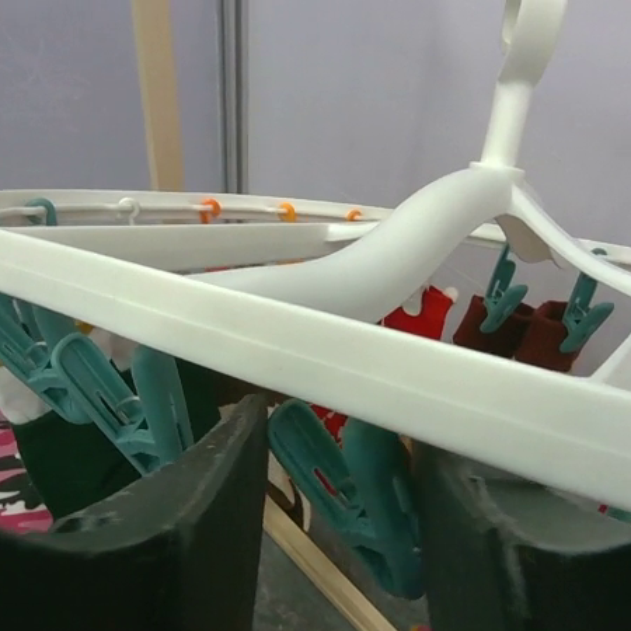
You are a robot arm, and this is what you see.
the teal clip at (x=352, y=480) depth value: 14 cm
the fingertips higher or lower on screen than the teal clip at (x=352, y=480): higher
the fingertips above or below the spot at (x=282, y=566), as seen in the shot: above
